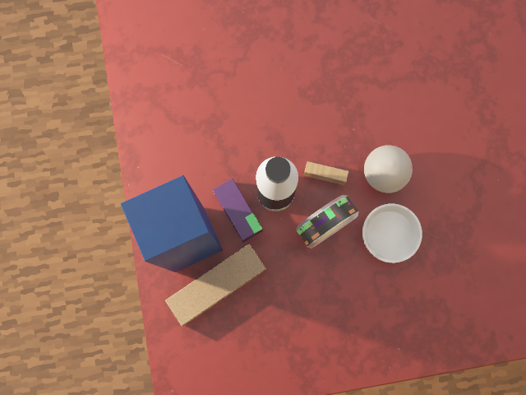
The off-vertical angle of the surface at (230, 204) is 90°.
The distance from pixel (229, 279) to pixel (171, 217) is 227 millimetres.
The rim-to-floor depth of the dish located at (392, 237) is 18 millimetres.
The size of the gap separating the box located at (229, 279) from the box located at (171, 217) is 15 millimetres.
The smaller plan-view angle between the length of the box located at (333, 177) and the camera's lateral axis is 14°.
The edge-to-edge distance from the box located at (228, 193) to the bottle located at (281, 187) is 18 millimetres.
